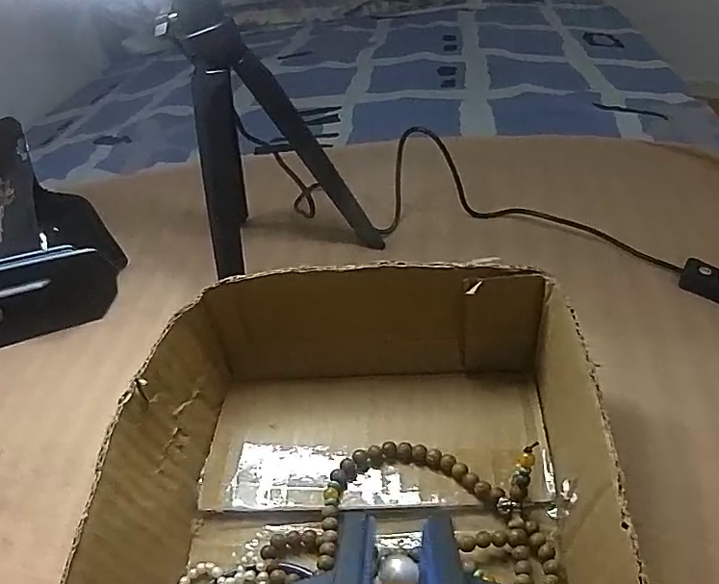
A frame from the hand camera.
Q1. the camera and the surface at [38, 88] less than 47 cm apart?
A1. No.

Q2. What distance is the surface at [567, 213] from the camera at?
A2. About 39.8 cm.

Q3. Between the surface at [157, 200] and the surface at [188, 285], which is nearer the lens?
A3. The surface at [188, 285].

